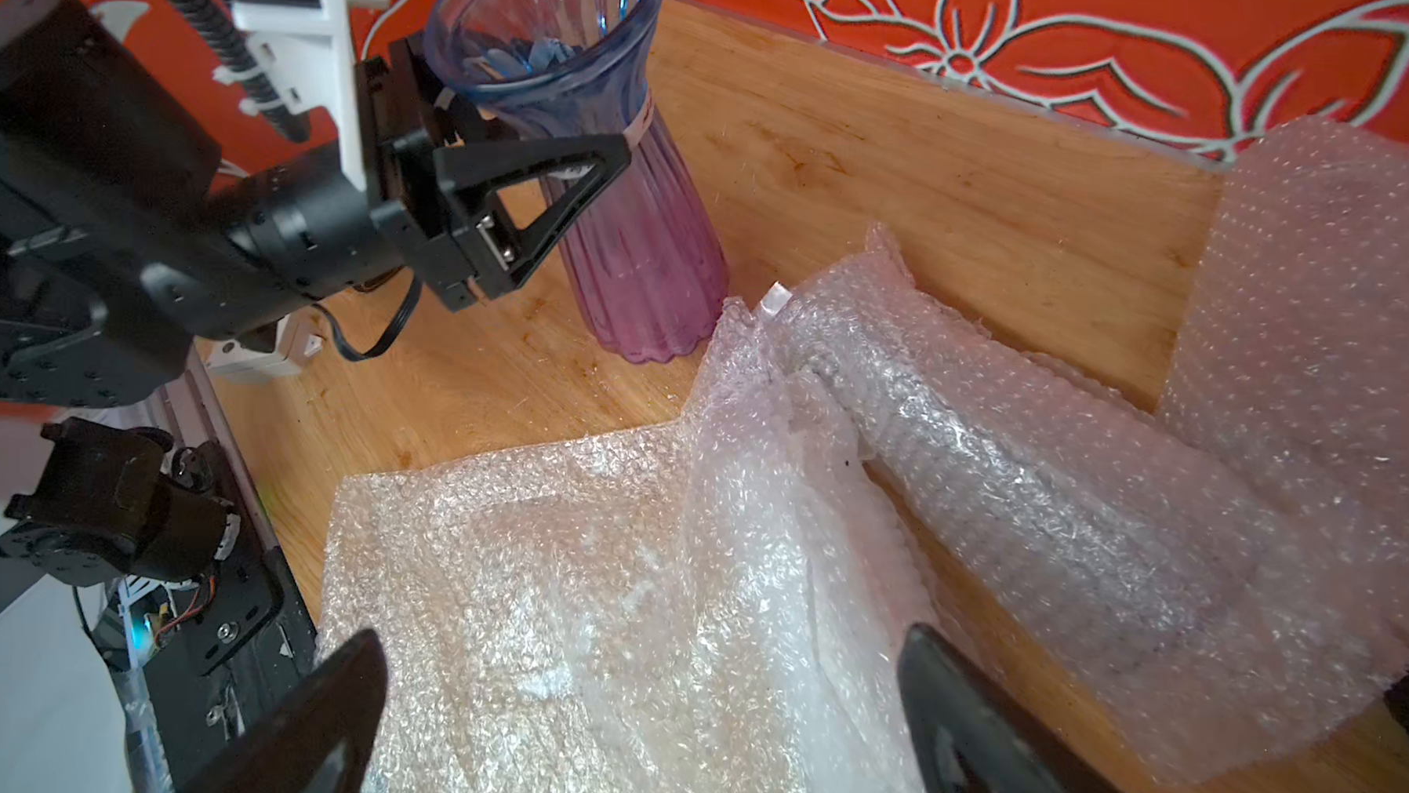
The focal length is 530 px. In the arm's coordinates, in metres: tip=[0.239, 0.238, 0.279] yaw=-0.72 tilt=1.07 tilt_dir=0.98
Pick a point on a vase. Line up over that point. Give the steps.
Vase: at (635, 238)
Spot straight below the gripper: (746, 712)
Offset right in the image ≈ -0.034 m
Offset up in the image ≈ 0.215 m
Image right, in the arm's axes = (cos(yaw), sin(yaw)) = (cos(-0.72), sin(-0.72)) = (0.752, -0.659)
Image up, in the arm's axes = (-sin(yaw), cos(yaw)) = (0.659, 0.752)
Move = offset right × image right + offset up × image up = -0.034 × (0.752, -0.659) + 0.215 × (0.659, 0.752) = (0.116, 0.184) m
Target = tip + move = (0.239, 0.238) + (0.116, 0.184) = (0.355, 0.422) m
Length of the move = √(0.116² + 0.184²) = 0.218 m
Lined up before the move (within 0.02 m)? 0.218 ≥ 0.02, so no
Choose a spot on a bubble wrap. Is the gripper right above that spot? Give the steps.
Bubble wrap: at (561, 587)
Spot straight below the gripper: (746, 712)
Offset right in the image ≈ -0.122 m
Offset up in the image ≈ 0.067 m
Image right, in the arm's axes = (cos(yaw), sin(yaw)) = (cos(-0.72), sin(-0.72)) = (0.752, -0.659)
Image up, in the arm's axes = (-sin(yaw), cos(yaw)) = (0.659, 0.752)
Move = offset right × image right + offset up × image up = -0.122 × (0.752, -0.659) + 0.067 × (0.659, 0.752) = (-0.048, 0.131) m
Target = tip + move = (0.239, 0.238) + (-0.048, 0.131) = (0.191, 0.369) m
Length of the move = √((-0.048)² + 0.131²) = 0.140 m
Lined up (within 0.02 m)? 0.140 ≥ 0.02, so no
